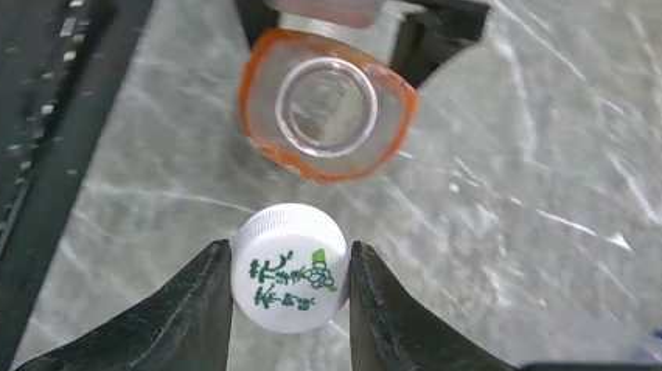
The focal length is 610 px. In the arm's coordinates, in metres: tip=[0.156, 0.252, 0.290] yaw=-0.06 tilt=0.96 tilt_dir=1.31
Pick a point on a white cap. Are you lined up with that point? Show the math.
White cap: at (291, 249)
Going straight down, the gripper lands at: (289, 258)
Error right in the picture ≈ -0.001 m
Error up in the picture ≈ 0.003 m
Picture right, in the arm's axes = (cos(yaw), sin(yaw)) = (cos(-0.06), sin(-0.06)) = (0.998, -0.060)
Picture up, in the arm's axes = (-sin(yaw), cos(yaw)) = (0.060, 0.998)
Move = error right * picture right + error up * picture up = -0.001 * (0.998, -0.060) + 0.003 * (0.060, 0.998) = (-0.001, 0.003) m
Target = tip + move = (0.156, 0.252) + (-0.001, 0.003) = (0.155, 0.255) m
Distance to move = sqrt((-0.001)^2 + 0.003^2) = 0.003 m
Lined up (within 0.02 m)? 0.003 < 0.02, so yes
